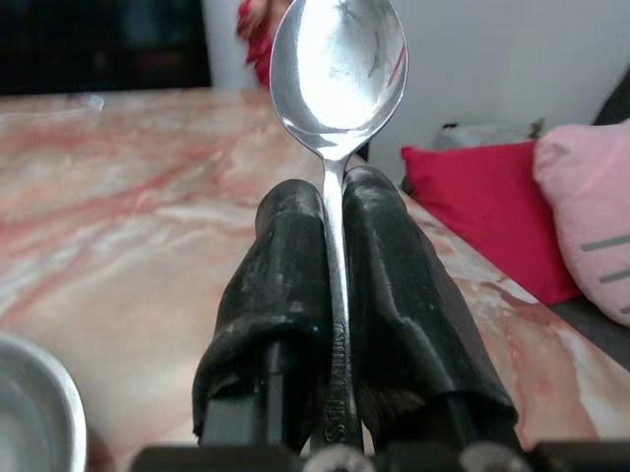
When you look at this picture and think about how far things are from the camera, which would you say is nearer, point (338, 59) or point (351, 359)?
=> point (351, 359)
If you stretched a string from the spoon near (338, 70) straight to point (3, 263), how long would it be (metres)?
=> 0.318
